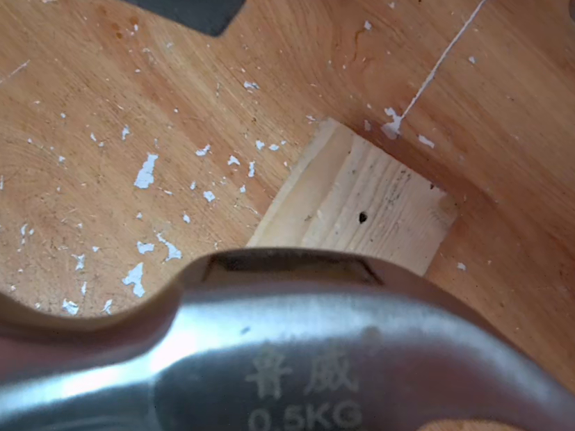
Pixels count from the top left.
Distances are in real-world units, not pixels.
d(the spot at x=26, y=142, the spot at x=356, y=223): 7.6 inches
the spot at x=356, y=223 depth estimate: 8.8 inches
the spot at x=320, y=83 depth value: 10.7 inches
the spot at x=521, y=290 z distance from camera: 10.1 inches
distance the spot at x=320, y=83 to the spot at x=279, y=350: 8.9 inches
